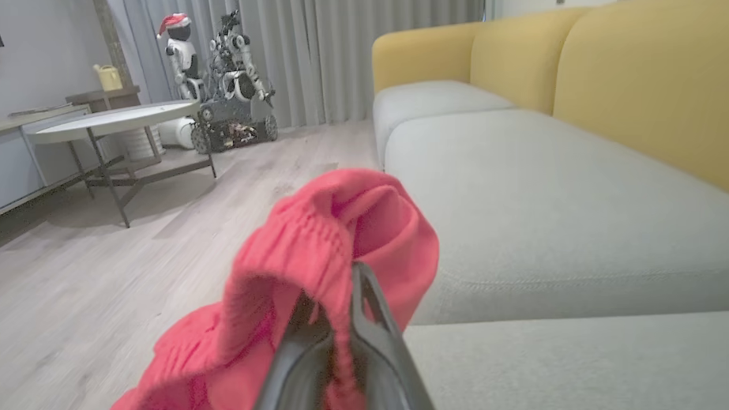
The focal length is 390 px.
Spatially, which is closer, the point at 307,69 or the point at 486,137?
the point at 486,137

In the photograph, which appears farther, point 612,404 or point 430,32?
point 430,32

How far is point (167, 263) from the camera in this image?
1.334 meters

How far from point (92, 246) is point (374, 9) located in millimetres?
2843

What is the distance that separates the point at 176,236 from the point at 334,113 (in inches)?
94.09

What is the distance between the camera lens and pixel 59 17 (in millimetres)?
2541

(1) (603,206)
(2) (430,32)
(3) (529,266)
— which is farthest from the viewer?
(2) (430,32)

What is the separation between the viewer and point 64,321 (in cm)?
104.9

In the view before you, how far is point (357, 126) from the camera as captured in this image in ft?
10.898

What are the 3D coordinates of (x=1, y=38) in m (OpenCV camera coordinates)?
(-1.977, -0.922, 1.985)

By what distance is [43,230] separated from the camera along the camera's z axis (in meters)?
1.770

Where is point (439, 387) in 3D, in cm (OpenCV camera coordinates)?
(6.1, 14.8, 30.5)

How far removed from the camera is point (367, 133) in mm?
3031

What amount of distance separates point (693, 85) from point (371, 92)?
2.962 metres

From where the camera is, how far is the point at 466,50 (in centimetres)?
258.1

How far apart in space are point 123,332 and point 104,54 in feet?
9.364

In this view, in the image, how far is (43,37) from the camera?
238.6 centimetres

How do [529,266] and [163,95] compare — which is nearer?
[529,266]

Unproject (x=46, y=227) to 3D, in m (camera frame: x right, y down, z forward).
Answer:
(-1.598, 0.108, 1.805)

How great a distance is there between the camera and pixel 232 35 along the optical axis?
3.016 meters

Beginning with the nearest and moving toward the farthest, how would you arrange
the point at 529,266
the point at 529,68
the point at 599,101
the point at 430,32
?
the point at 529,266
the point at 599,101
the point at 529,68
the point at 430,32

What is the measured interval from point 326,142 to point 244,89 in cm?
84.7

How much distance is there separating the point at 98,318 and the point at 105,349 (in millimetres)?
181
